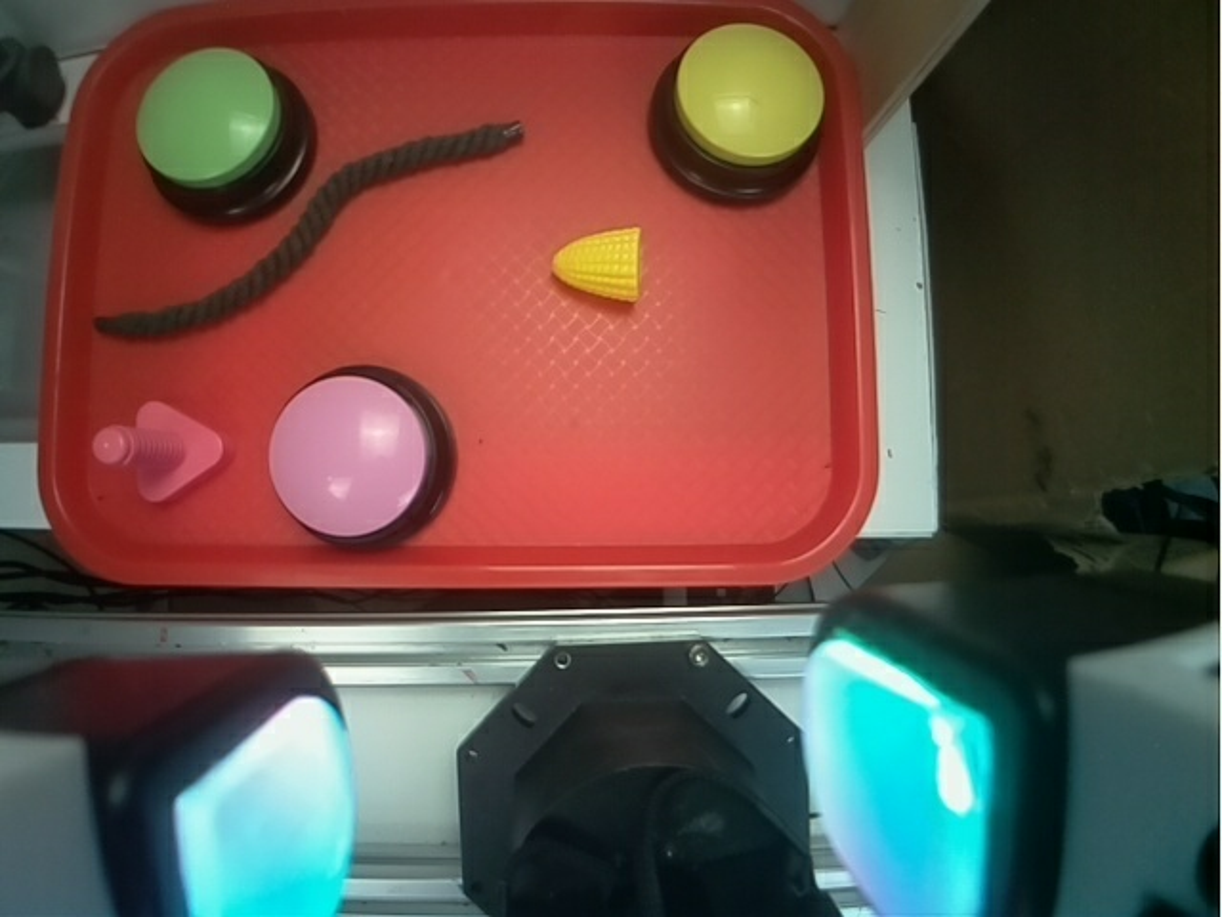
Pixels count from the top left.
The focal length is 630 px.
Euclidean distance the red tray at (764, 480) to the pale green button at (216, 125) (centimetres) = 31
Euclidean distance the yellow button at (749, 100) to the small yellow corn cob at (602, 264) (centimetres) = 10
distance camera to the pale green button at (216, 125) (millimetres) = 275
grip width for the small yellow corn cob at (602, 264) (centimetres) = 3
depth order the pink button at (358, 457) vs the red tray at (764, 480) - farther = red tray
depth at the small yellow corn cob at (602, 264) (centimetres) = 29
